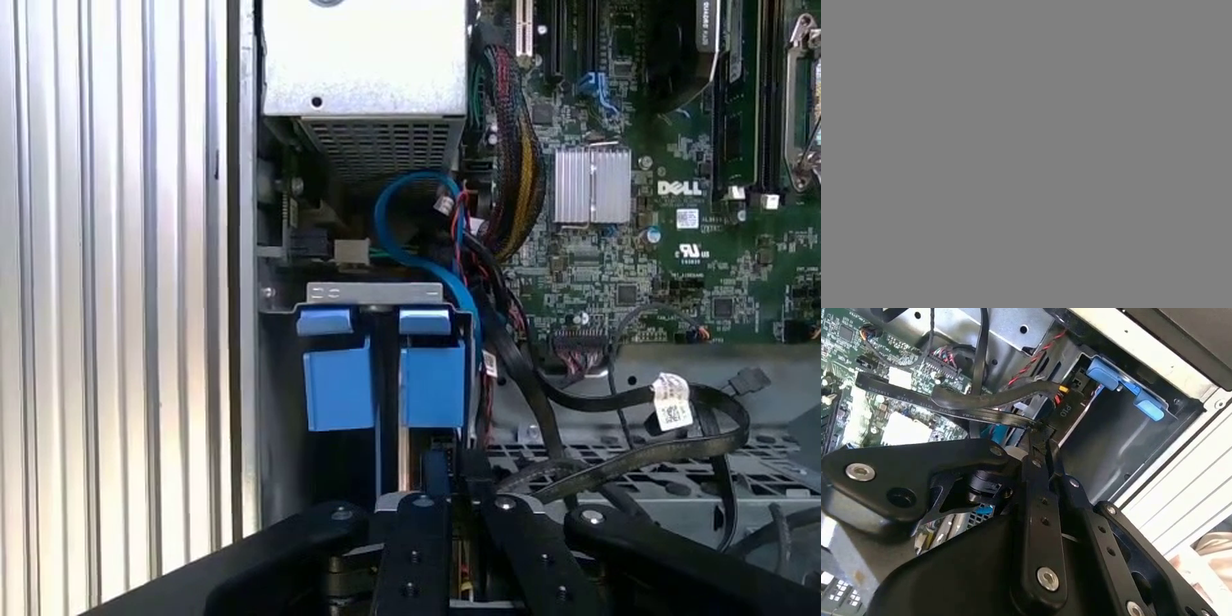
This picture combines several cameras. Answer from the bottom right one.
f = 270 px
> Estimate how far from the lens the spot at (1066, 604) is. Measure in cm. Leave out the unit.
7
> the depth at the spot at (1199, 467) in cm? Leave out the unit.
35
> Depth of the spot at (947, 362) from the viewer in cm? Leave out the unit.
26
